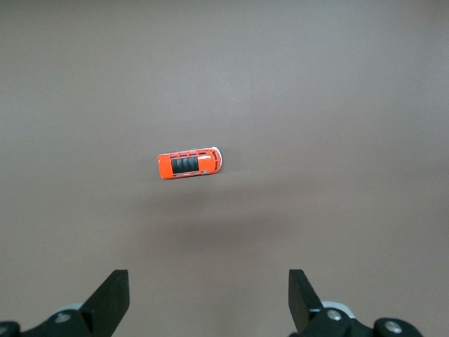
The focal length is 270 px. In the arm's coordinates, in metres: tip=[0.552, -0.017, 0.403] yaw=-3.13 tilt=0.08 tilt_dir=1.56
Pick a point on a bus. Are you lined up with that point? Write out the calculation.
Bus: at (189, 163)
Where the gripper would land: (222, 168)
Gap right in the picture ~ -0.060 m
Gap up in the picture ~ 0.019 m
Picture right, in the arm's axes = (cos(yaw), sin(yaw)) = (cos(-3.13), sin(-3.13)) = (-1.000, -0.012)
Picture up, in the arm's axes = (-sin(yaw), cos(yaw)) = (0.012, -1.000)
Move = gap right * picture right + gap up * picture up = -0.060 * (-1.000, -0.012) + 0.019 * (0.012, -1.000) = (0.060, -0.018) m
Target = tip + move = (0.552, -0.017) + (0.060, -0.018) = (0.612, -0.035) m
Distance to move = sqrt(0.060**2 + (-0.018)**2) = 0.063 m
Lined up (within 0.02 m)? 0.063 >= 0.02, so no
